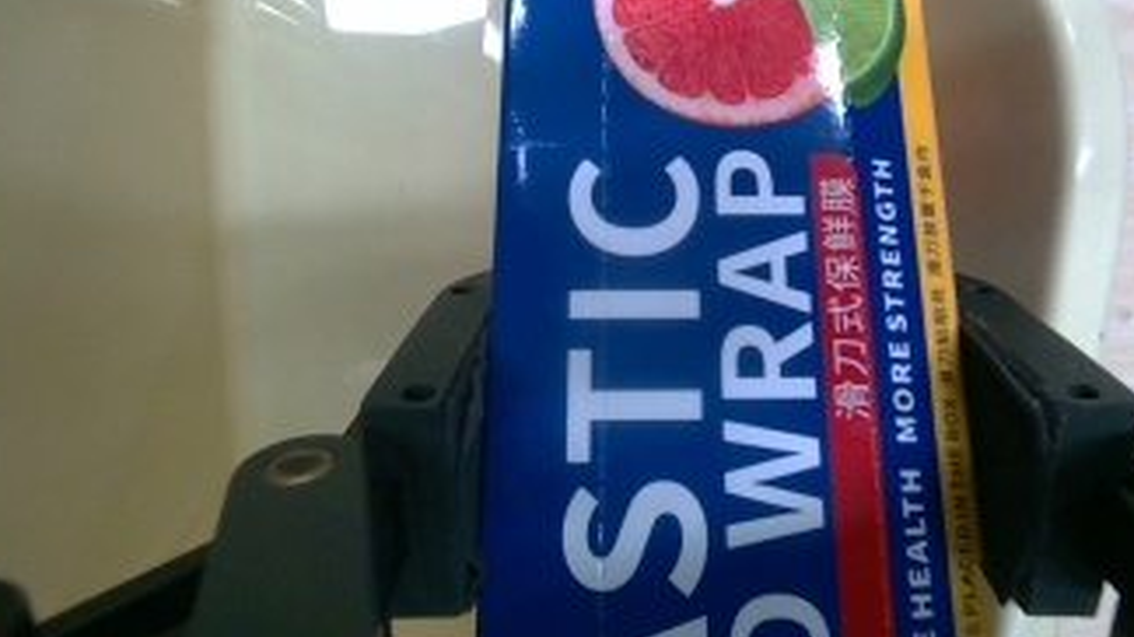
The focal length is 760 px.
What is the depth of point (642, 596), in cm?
7.6
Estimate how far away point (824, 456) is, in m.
0.080
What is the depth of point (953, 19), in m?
0.100
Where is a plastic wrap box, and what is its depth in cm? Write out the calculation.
Pixel: (708, 383)
Edges: (495, 276), (953, 276)
Span in the image = 953 - 495 = 458 px
Real span ≈ 5.0 cm
Distance from the camera = focal length * real span / span in the image = 760 * 5.0 / 458 = 8.3 cm
